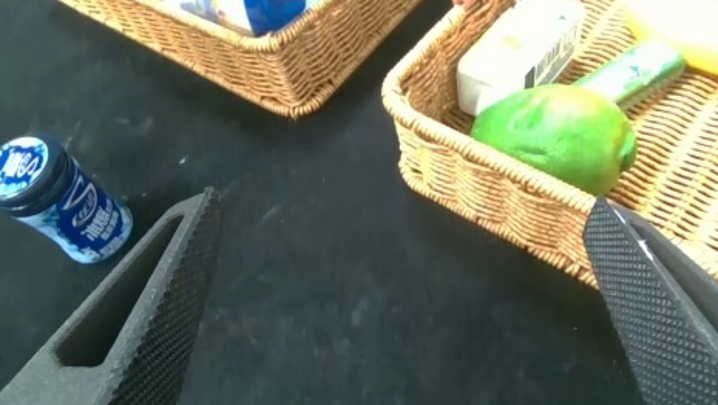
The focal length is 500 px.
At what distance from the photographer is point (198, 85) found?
1.383 feet

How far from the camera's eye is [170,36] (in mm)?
405

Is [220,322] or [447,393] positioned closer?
[447,393]

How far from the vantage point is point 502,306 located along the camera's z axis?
0.863 ft

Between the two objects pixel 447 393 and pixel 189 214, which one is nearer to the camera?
pixel 189 214

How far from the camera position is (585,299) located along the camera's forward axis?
25.5 centimetres

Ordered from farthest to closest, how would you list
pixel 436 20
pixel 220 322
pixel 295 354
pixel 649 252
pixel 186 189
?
pixel 436 20 → pixel 186 189 → pixel 220 322 → pixel 295 354 → pixel 649 252

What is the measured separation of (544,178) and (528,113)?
0.138ft

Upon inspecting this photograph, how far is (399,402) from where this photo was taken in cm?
24.8

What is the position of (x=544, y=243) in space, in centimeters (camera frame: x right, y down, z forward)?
(9.8, 2.2, 26.1)

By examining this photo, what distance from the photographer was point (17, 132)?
17.27 inches

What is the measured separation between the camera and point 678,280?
0.091 m

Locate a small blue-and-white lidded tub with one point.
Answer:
(53, 201)

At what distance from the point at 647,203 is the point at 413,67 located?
0.150m

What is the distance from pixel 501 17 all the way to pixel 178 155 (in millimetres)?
245

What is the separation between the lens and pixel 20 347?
31.5cm

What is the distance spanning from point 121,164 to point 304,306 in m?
0.202

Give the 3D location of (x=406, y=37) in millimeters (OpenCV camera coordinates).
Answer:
(37, -127, 397)
